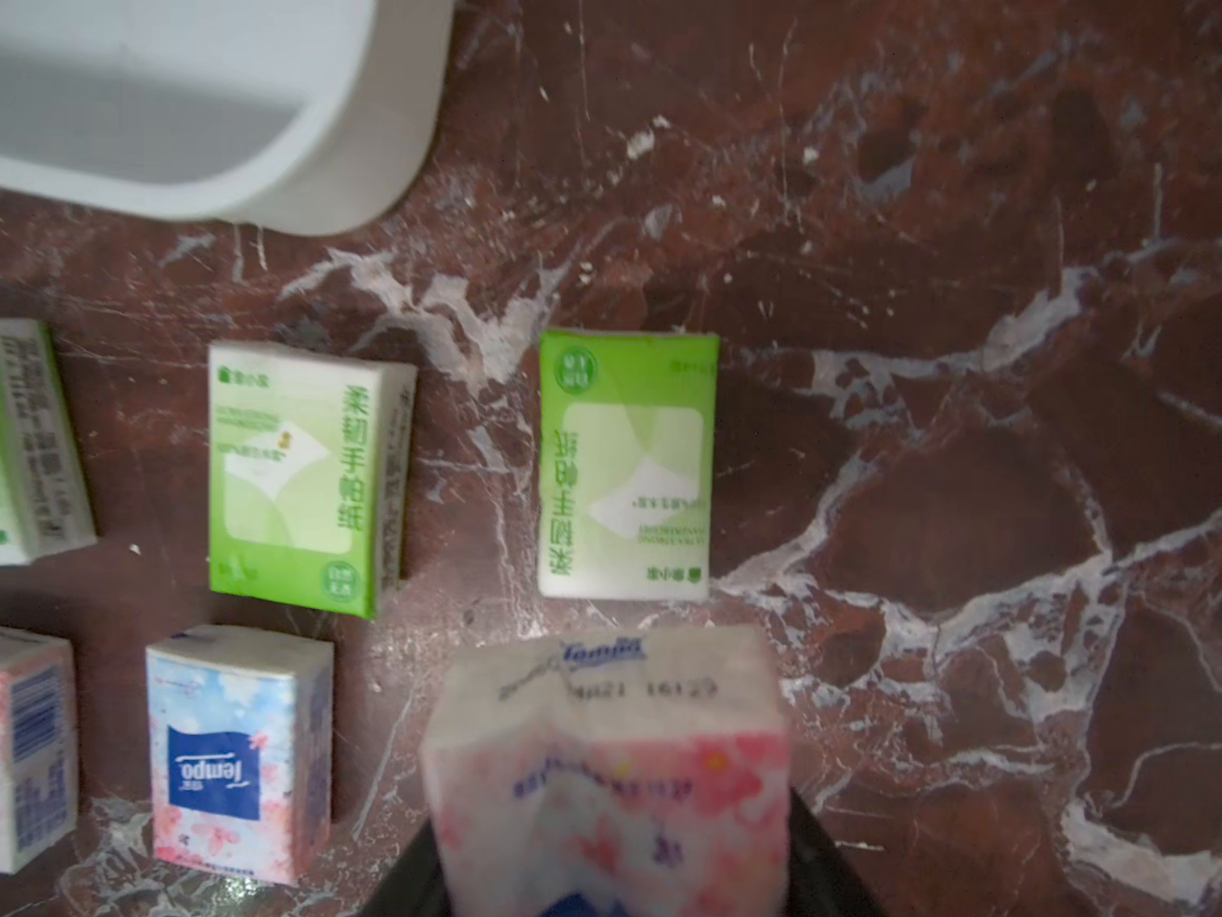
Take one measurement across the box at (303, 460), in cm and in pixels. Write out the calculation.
Physical span ≈ 7.2 cm
Edges: (292, 603), (313, 354)
Span in pixels = √((313 − 292)² + (603 − 354)²) = 250 px
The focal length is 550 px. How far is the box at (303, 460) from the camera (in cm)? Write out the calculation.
Distance = focal length × physical span / span in pixels = 550 × 7.2 / 250 = 15.8 cm
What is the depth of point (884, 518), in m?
0.184
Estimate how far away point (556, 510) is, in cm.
16.0
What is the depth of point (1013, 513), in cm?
18.1
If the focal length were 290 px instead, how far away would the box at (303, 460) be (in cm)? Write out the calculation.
Distance = focal length × physical span / span in pixels = 290 × 7.2 / 250 = 8.4 cm
